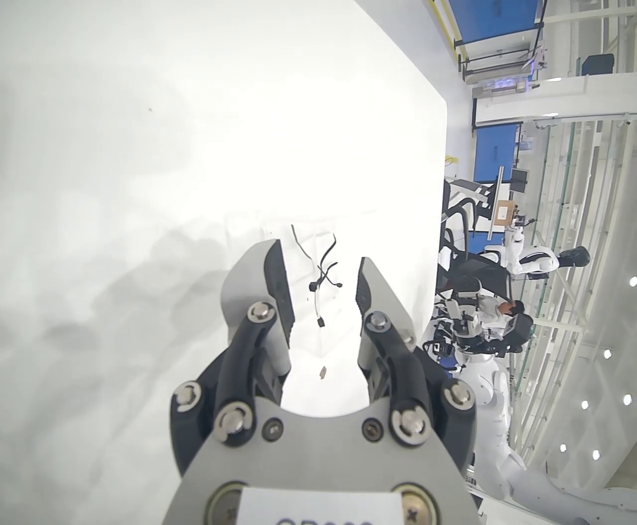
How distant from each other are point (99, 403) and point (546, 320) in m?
6.438

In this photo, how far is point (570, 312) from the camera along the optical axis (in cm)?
440.0

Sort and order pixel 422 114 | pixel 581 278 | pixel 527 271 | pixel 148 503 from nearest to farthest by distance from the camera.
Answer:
pixel 148 503
pixel 422 114
pixel 527 271
pixel 581 278

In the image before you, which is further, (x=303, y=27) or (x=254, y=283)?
(x=303, y=27)

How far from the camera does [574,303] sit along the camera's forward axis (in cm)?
431.3

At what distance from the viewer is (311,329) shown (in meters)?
0.216

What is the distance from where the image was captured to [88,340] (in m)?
0.087

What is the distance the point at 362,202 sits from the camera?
0.263m

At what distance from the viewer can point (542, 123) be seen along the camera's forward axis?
3877 millimetres

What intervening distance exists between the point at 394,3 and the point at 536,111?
3593 millimetres

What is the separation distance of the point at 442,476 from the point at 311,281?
0.163 meters

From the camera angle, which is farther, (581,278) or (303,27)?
(581,278)

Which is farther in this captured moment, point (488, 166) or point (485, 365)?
point (488, 166)

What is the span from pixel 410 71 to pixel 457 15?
365.4 centimetres

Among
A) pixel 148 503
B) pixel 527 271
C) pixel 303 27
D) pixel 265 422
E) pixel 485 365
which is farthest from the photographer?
pixel 527 271

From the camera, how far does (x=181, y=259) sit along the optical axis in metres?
0.113

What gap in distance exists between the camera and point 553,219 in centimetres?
453.5

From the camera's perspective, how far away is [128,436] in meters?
0.101

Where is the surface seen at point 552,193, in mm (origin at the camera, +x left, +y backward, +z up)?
(-4525, -4455, 1384)

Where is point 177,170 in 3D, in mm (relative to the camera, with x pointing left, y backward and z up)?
(67, -106, 42)

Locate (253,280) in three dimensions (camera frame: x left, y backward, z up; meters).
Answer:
(0.029, -0.095, -0.007)

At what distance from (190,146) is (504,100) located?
18.823ft

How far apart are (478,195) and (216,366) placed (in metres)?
2.465
